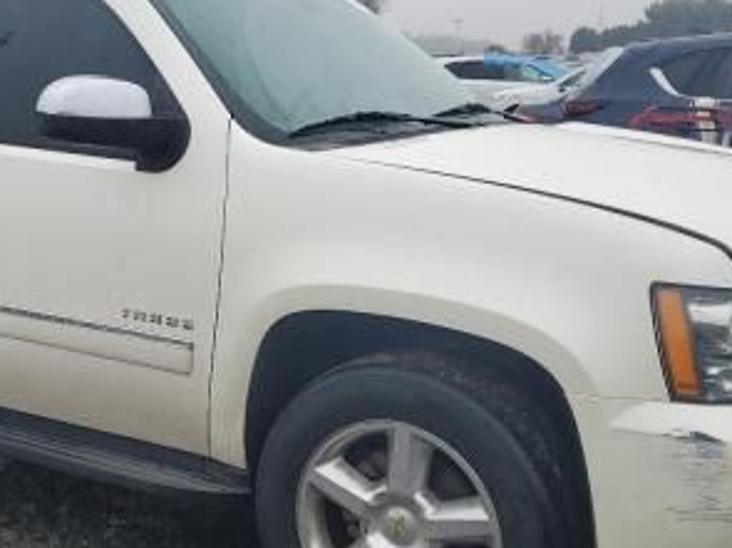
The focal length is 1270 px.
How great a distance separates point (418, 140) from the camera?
3.54 metres

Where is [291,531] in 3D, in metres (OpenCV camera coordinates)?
(-0.19, 0.67, 3.28)

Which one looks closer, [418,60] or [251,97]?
[251,97]

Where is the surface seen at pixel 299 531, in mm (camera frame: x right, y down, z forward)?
(-174, 667, 3267)

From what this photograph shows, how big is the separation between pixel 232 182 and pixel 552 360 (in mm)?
974

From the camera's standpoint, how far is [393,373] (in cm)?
310

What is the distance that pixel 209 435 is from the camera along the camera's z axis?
343 centimetres

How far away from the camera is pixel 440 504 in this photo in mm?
3119

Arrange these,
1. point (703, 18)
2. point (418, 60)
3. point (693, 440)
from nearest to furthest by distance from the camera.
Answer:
point (693, 440) < point (418, 60) < point (703, 18)

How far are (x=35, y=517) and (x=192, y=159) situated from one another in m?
1.48

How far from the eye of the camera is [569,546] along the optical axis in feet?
9.75

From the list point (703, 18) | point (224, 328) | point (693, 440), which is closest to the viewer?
point (693, 440)

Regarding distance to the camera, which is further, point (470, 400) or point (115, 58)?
point (115, 58)

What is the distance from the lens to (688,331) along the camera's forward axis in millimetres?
2848

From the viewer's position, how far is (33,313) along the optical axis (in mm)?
3615

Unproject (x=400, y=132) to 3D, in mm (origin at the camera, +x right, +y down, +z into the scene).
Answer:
(95, -400, 3645)

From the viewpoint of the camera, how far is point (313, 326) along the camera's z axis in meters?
3.34

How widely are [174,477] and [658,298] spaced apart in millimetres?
1412

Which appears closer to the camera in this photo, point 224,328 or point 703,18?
point 224,328

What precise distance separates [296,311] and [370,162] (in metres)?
0.42

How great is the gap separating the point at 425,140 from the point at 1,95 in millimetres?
1295

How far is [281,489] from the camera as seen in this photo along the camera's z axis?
3.26 metres

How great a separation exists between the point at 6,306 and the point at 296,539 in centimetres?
113
